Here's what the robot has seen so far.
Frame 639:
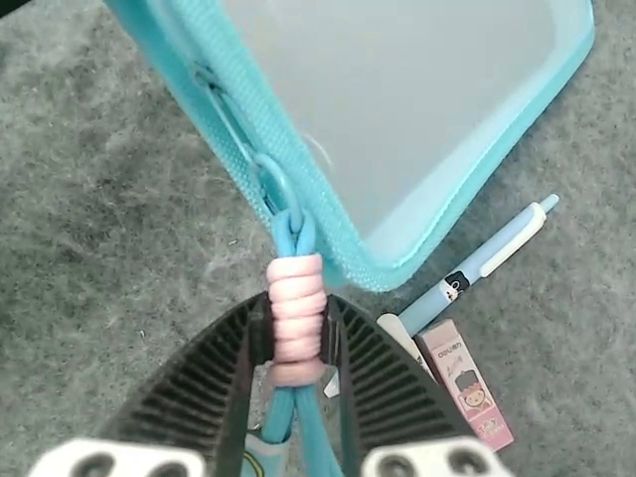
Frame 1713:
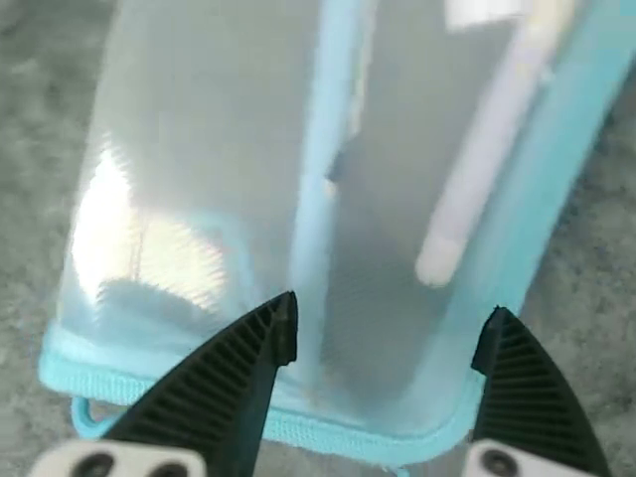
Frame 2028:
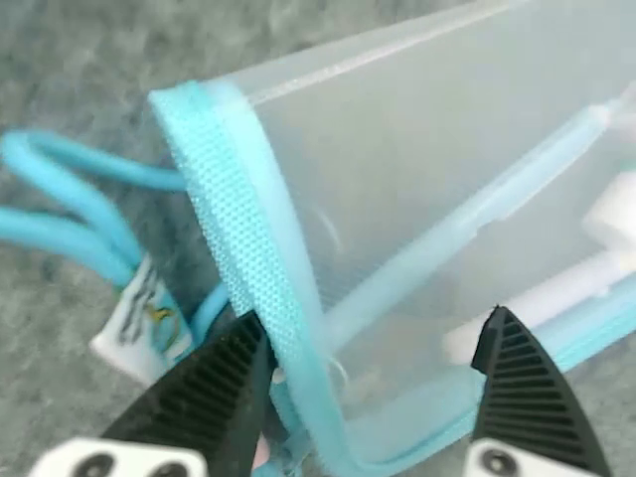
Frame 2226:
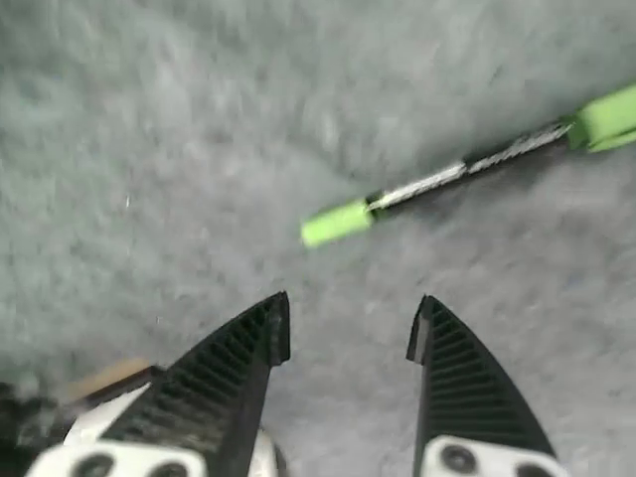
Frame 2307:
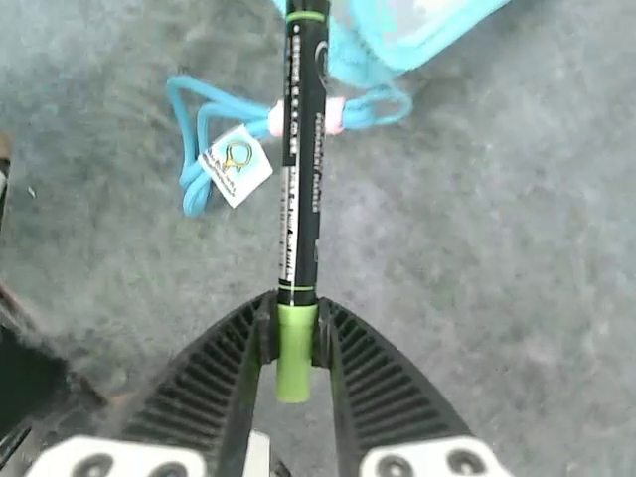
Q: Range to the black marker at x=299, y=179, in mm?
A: 121 mm
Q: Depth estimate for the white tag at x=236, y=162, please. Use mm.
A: 245 mm
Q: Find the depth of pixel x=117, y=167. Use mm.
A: 238 mm
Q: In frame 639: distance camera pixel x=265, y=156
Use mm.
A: 114 mm
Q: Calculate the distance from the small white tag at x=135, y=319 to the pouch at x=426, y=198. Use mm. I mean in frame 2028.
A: 93 mm
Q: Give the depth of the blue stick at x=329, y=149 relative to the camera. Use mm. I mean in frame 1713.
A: 134 mm
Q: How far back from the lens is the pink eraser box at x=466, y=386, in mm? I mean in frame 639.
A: 193 mm
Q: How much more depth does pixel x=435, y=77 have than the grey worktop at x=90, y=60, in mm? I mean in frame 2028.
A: 32 mm
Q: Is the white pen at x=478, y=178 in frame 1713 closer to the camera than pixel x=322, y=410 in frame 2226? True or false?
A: True
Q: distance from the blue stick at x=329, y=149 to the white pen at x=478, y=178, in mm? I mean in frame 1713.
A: 46 mm
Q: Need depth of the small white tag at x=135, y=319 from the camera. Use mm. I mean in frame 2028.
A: 109 mm
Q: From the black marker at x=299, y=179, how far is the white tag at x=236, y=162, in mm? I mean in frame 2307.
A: 133 mm
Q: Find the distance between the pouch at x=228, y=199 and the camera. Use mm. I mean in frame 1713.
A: 137 mm
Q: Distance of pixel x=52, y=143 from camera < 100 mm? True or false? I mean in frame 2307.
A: False
